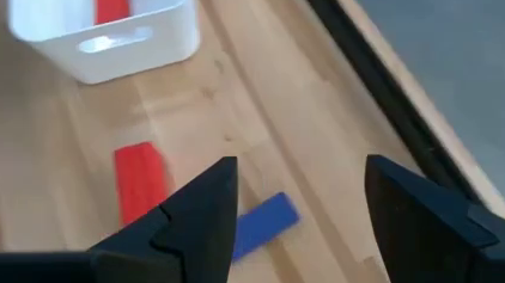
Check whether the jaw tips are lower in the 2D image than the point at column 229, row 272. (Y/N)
N.

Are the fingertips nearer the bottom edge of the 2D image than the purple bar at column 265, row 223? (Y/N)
N.

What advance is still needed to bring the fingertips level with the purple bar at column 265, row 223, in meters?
Roughly 0.143 m.

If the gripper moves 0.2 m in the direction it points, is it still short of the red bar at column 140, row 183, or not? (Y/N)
N.

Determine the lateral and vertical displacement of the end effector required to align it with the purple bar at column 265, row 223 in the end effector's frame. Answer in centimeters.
1.5 cm left, 12.8 cm down.

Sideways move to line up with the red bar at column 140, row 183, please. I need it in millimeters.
107 mm left.

